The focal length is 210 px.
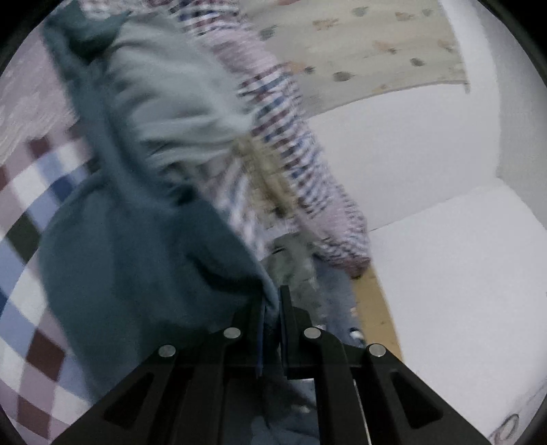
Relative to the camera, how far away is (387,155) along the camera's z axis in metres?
1.223

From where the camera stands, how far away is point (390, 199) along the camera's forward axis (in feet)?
4.821

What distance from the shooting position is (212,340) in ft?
0.247

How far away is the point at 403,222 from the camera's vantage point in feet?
5.160

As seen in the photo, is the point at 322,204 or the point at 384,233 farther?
the point at 384,233

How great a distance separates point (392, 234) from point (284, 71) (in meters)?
1.474

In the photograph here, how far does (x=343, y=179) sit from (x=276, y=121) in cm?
85.5

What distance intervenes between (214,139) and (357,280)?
1.400 meters

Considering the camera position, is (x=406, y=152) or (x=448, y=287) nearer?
(x=448, y=287)

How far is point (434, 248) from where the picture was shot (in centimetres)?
127.5

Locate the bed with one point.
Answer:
(24, 212)

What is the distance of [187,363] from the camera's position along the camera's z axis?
0.209 ft

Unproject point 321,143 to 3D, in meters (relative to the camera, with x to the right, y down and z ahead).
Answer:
(0.321, -0.584, 1.190)

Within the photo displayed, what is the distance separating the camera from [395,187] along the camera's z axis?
4.576ft

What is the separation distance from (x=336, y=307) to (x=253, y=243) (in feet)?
2.527

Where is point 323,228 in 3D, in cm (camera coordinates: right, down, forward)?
(26.3, -4.4, 99.8)

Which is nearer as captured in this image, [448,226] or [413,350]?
[413,350]

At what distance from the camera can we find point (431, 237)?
1346mm
